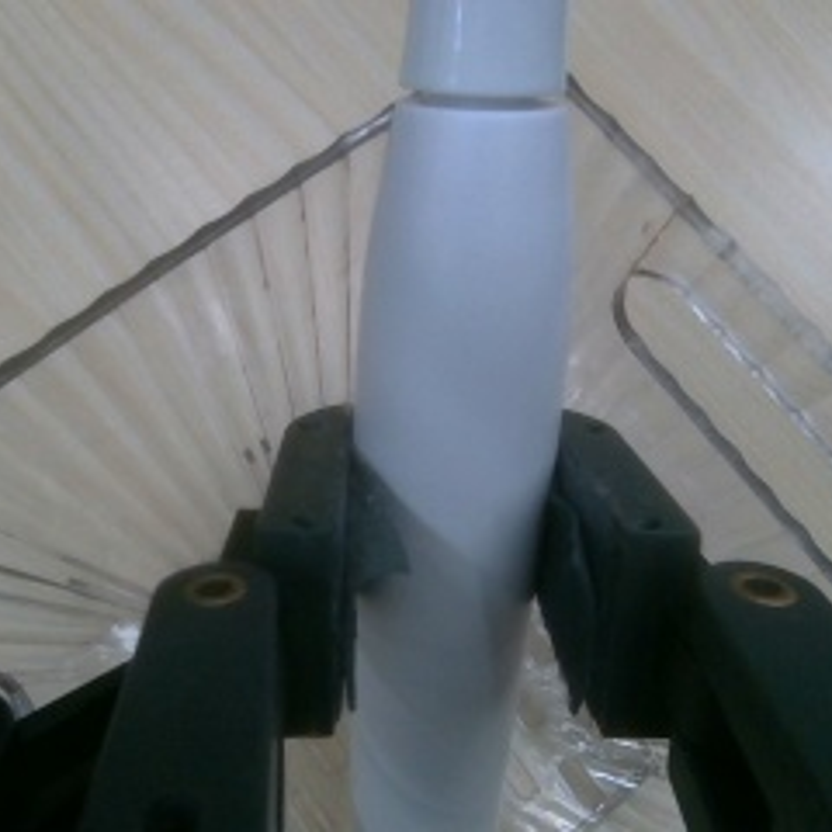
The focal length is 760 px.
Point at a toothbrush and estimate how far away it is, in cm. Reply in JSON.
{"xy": [462, 324], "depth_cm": 8.2}
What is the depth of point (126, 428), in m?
0.19
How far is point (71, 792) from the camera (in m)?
0.06
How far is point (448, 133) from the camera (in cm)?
7.8
